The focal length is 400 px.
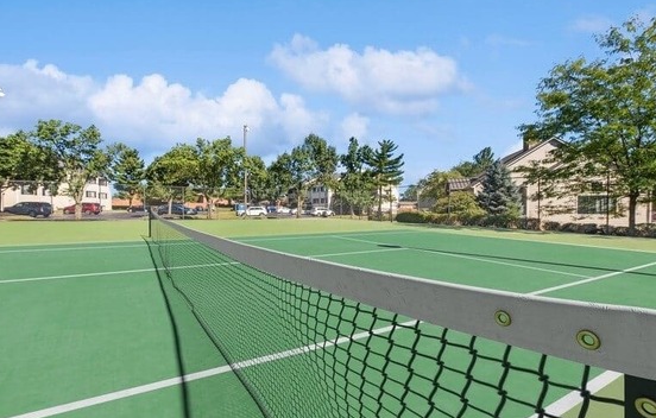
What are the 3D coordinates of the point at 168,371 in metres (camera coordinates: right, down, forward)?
(-1.49, 1.51, 3.63)

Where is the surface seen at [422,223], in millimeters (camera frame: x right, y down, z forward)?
(6888, 1103, 29475)

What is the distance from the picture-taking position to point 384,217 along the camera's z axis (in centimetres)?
3716

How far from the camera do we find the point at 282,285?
4740 mm

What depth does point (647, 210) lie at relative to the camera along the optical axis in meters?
31.0

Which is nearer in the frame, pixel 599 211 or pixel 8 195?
pixel 599 211

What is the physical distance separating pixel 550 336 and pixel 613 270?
10975mm

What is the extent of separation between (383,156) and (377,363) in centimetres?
5134

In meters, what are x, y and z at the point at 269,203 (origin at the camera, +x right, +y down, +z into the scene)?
(-10.31, -0.90, 68.69)

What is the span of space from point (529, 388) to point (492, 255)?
357 inches

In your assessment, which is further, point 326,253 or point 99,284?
point 326,253

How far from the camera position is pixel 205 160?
3203 centimetres

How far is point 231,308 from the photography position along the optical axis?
5434mm

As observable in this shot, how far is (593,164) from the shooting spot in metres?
21.5

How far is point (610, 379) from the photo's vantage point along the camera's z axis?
3.52 metres

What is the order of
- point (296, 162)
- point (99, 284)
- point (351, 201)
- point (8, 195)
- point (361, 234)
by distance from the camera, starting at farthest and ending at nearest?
point (296, 162) > point (351, 201) > point (8, 195) > point (361, 234) > point (99, 284)

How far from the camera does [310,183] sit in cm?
6421

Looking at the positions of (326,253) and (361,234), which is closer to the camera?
(326,253)

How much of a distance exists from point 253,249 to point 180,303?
3.61 metres

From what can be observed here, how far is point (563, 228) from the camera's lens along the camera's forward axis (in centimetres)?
2346

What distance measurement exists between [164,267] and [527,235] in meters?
17.1

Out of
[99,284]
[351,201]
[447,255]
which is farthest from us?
[351,201]

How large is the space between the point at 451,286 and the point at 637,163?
23433mm
